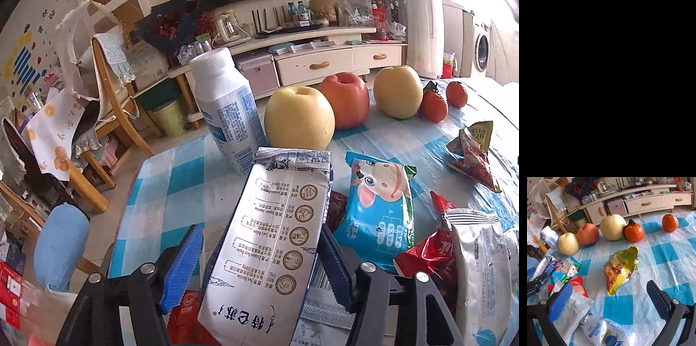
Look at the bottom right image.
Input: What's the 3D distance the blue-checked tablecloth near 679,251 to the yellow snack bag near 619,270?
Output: ~149 millimetres
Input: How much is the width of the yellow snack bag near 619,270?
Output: ~76 millimetres
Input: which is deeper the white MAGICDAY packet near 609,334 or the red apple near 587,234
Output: the red apple
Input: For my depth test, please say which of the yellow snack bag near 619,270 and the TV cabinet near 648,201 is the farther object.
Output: the TV cabinet
